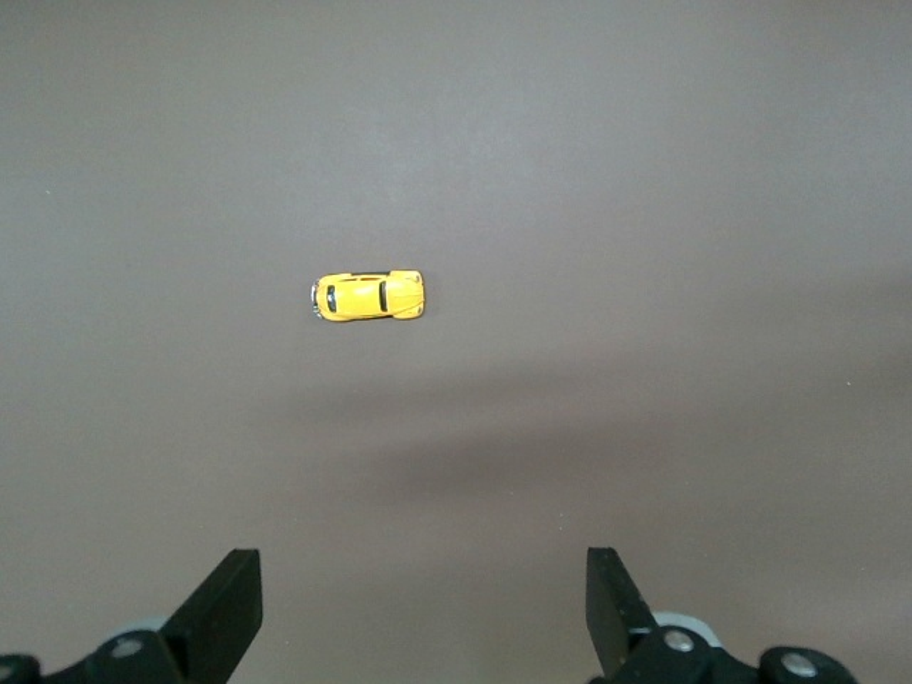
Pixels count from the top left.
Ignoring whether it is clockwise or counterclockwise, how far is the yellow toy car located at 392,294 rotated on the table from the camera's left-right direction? ~1 deg
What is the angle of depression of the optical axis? ~81 deg
